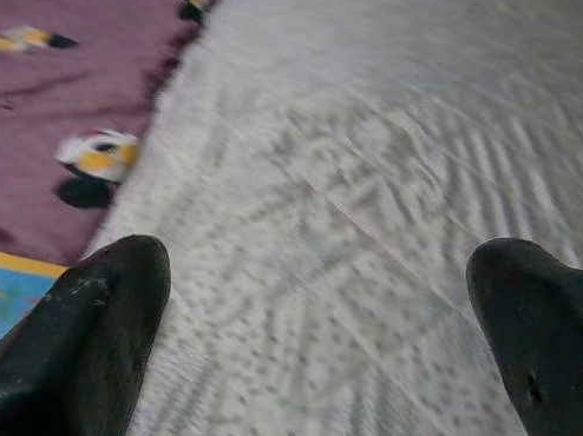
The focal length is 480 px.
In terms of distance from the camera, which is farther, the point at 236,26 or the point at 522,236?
the point at 236,26

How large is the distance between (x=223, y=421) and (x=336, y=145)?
14.80 inches

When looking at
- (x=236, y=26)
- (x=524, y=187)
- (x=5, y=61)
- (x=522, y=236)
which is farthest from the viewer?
(x=236, y=26)

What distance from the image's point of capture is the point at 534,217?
53.7 centimetres

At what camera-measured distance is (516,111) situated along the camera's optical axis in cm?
71.2

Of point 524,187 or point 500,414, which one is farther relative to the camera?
point 524,187

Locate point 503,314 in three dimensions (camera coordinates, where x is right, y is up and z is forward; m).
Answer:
(0.039, -0.018, 0.088)

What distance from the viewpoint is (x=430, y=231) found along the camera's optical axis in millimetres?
509

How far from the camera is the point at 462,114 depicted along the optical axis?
0.694m

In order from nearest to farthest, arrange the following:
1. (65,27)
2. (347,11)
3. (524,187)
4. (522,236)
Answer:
(522,236) → (524,187) → (65,27) → (347,11)

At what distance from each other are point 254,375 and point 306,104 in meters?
0.423

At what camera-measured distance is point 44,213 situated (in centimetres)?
45.7

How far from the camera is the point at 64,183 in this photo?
19.36 inches

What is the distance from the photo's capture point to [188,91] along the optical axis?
0.690m

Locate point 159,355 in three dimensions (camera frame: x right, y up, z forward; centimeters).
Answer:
(-10.6, -11.1, 38.4)

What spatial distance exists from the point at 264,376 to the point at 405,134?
39.7cm

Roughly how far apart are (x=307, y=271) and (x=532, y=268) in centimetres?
37.9

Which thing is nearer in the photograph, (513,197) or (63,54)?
(513,197)

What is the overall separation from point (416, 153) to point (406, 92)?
0.160m

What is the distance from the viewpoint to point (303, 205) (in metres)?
0.527

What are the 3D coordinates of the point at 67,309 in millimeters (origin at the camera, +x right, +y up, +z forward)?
(-31, -13, 66)

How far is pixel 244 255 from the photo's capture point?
1.534ft

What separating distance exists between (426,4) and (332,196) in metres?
0.675
